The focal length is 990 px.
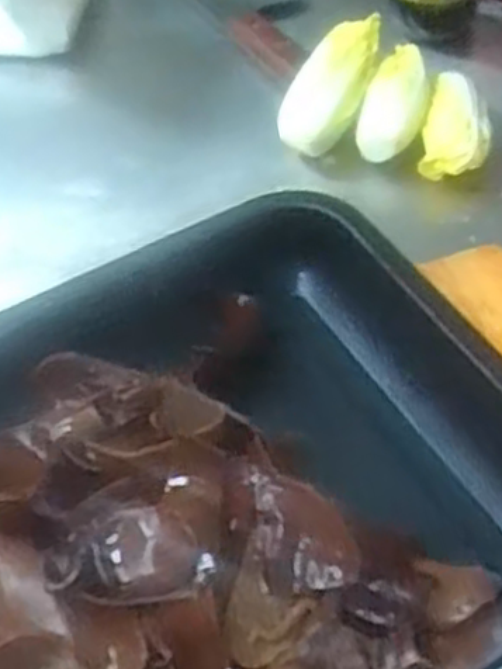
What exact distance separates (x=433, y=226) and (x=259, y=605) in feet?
0.962

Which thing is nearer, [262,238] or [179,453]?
[179,453]

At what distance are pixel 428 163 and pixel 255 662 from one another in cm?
33.4

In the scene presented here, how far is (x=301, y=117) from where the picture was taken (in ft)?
2.120

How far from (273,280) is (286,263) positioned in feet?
0.036

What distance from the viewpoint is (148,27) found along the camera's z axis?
2.529 ft

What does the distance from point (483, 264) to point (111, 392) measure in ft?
0.697

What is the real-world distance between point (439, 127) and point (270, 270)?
0.628 ft

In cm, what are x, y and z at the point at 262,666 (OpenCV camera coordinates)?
(0.5, 12.6, 39.6)

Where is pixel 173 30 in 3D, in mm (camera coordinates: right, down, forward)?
(-61, -239, 764)

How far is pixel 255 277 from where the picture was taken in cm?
49.0

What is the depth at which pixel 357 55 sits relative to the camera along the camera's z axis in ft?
2.093

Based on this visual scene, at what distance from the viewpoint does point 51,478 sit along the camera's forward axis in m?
0.439

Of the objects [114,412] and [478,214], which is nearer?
[114,412]

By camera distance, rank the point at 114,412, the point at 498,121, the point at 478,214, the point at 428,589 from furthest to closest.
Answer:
the point at 498,121 → the point at 478,214 → the point at 114,412 → the point at 428,589

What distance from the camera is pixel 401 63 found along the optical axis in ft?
2.078

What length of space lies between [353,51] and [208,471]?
0.334 m

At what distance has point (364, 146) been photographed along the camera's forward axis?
2.035 feet

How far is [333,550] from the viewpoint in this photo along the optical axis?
409 millimetres

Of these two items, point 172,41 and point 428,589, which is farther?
point 172,41

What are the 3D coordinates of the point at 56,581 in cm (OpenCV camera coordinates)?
(-7.3, 9.2, 39.2)

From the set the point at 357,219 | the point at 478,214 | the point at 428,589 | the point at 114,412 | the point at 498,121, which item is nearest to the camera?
the point at 428,589

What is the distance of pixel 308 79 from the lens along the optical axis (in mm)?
648
